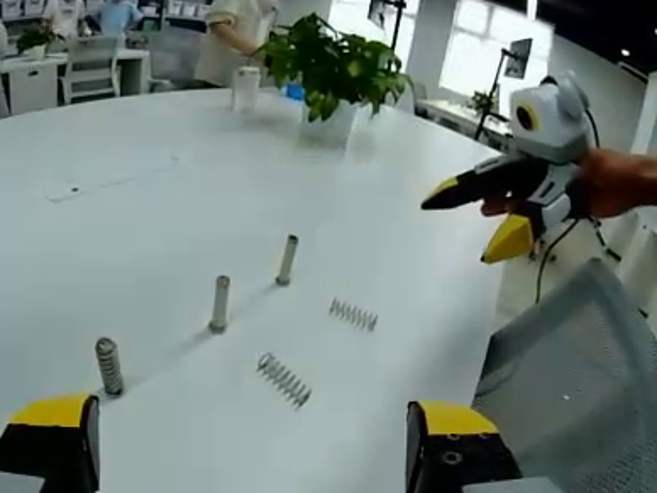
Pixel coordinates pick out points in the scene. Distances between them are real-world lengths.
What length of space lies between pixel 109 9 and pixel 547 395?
5.71 m

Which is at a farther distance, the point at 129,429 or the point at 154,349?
the point at 154,349

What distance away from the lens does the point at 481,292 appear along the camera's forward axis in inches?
19.41

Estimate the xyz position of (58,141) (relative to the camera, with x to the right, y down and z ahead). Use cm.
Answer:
(-56.8, -23.0, 58.3)

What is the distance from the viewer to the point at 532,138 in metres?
0.29

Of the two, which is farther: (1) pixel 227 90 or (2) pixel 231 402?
(1) pixel 227 90

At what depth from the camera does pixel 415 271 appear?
49.4 cm

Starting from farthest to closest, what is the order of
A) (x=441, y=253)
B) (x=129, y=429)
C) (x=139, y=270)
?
(x=441, y=253) → (x=139, y=270) → (x=129, y=429)

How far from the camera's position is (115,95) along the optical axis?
2.54 m

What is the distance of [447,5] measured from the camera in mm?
4681

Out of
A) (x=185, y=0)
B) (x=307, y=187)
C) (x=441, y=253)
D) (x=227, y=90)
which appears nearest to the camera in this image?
(x=441, y=253)

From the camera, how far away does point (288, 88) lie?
4.868 feet

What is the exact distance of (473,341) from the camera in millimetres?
396

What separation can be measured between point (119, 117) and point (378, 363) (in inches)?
34.80

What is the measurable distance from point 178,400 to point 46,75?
9.749ft

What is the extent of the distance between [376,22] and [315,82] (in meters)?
1.61

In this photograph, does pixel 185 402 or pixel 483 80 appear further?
pixel 483 80

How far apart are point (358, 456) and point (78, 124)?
0.91 metres

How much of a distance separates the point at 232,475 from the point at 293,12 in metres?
7.21

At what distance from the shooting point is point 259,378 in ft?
0.93

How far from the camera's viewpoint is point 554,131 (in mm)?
261

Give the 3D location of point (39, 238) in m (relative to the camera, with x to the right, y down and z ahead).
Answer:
(-0.349, -0.009, 0.333)

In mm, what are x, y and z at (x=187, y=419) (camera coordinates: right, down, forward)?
(-99, 130, 228)
